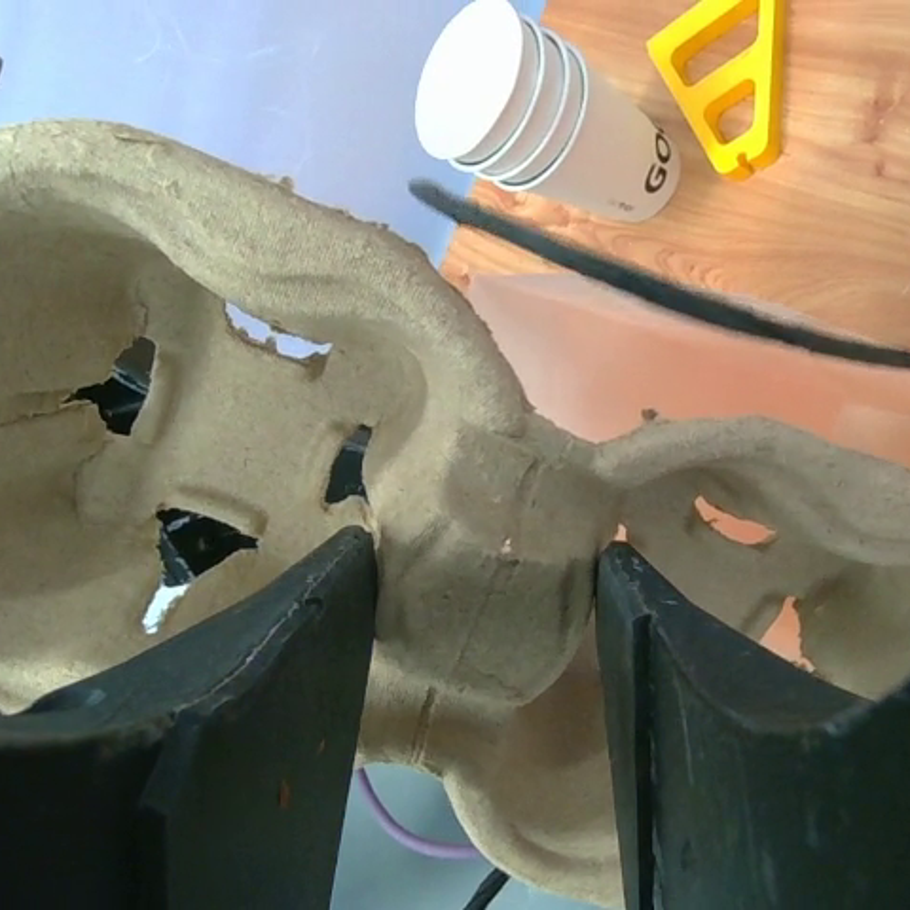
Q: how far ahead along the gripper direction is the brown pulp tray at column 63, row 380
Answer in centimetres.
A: 2.4 cm.
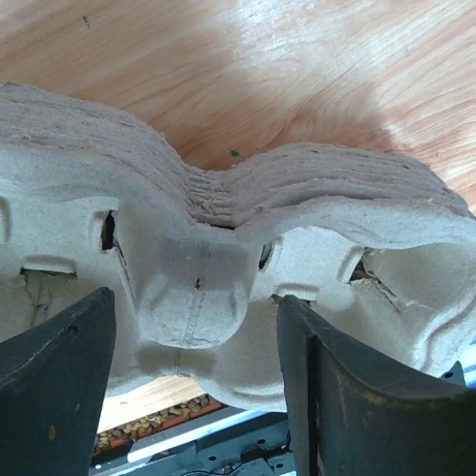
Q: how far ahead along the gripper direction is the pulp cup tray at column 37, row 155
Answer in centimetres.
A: 0.5 cm.
